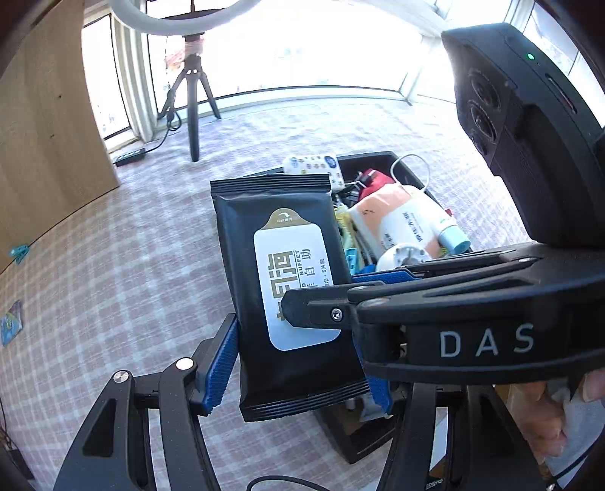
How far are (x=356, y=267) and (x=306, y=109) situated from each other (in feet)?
1.363

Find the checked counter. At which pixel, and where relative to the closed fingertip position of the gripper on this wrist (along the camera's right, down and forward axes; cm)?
(114, 245), offset (-24.1, -4.8, 9.9)

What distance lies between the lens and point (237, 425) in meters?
0.171

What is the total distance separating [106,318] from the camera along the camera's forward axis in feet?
0.617

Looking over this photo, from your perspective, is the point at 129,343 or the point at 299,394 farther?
the point at 129,343

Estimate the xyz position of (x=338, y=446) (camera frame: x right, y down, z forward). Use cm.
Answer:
(3.9, 19.0, 17.0)

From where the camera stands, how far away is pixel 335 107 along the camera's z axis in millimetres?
480

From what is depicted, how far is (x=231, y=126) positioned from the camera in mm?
374

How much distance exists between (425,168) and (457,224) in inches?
5.81

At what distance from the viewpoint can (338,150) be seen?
38.3cm

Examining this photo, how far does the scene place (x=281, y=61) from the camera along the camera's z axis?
0.394 meters

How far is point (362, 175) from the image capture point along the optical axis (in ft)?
0.960

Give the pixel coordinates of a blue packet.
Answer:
(10, 327)

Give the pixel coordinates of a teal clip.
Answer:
[19,252]

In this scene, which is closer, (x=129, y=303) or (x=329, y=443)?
(x=329, y=443)

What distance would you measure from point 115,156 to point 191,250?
0.946ft

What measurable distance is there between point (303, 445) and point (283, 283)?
17.9 centimetres

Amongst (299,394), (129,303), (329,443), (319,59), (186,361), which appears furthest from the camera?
(319,59)

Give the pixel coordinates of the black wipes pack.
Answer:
(287,286)

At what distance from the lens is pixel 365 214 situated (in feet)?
0.709

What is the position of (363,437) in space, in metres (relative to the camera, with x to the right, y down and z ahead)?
(0.062, 0.176, 0.166)
